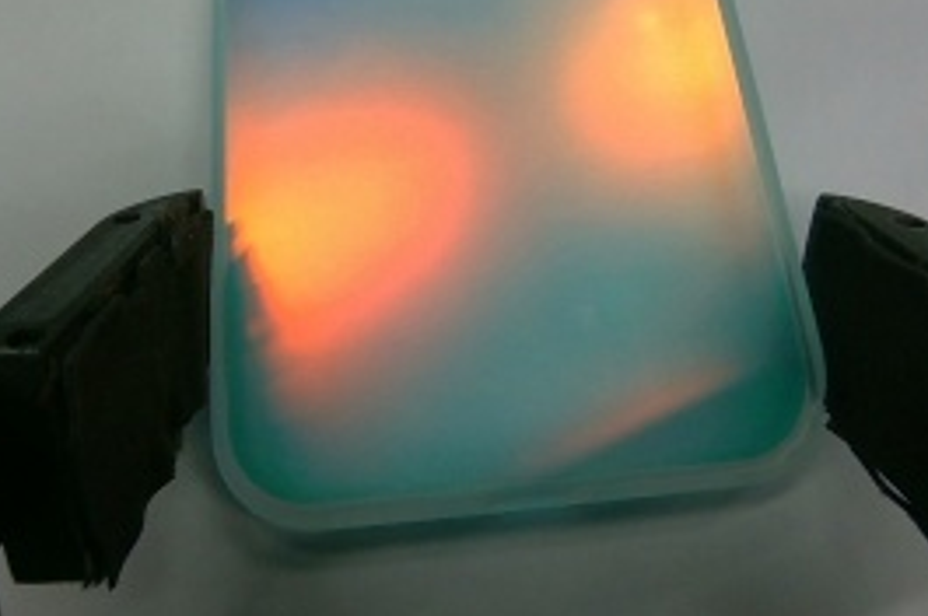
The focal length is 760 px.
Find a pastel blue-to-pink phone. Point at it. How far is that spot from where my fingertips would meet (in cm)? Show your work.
Where the fingertips would meet: at (499, 264), depth ≈ 11.4 cm
Pastel blue-to-pink phone: at (513, 330), depth ≈ 8.7 cm
Forward = object depth − fingertip depth = 8.7 − 11.4 = -2.7 cm
Right of the fingertips ≈ -0.1 cm
Down from the fingertips ≈ 0.6 cm
Distance = √(forward² + right² + down²) = √((-2.7)² + (-0.1)² + 0.6²) = 2.8 cm
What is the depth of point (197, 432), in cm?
8.5
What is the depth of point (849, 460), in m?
0.09
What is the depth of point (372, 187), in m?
0.09
